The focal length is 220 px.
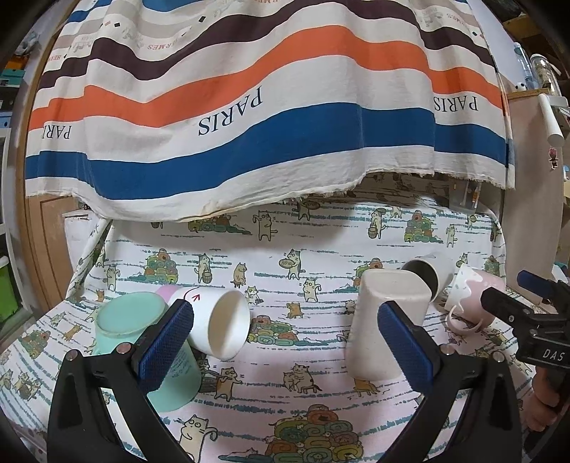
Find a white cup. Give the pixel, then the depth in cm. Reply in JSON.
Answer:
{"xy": [224, 324], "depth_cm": 24.7}

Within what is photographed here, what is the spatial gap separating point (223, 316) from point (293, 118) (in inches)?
9.94

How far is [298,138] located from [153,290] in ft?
1.159

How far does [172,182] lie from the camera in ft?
0.942

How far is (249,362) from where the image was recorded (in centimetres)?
20.9

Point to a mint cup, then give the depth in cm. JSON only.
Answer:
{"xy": [143, 321], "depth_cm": 13.3}

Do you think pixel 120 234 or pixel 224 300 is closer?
pixel 224 300

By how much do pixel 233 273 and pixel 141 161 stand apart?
24.9 cm

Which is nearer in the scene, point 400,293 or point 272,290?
point 400,293

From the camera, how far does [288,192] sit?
0.260m

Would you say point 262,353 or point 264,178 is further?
point 264,178

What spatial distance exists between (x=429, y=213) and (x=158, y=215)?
0.479m

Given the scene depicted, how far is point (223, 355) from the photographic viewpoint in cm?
21.0

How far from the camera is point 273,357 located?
21.9cm

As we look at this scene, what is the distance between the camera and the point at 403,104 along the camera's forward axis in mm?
267

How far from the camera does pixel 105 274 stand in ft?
1.051

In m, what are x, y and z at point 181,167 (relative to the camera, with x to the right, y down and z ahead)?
(-0.154, -0.105, 0.292)

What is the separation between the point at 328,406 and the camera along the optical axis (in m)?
0.153

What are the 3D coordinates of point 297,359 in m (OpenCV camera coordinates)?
(0.015, 0.135, 0.217)
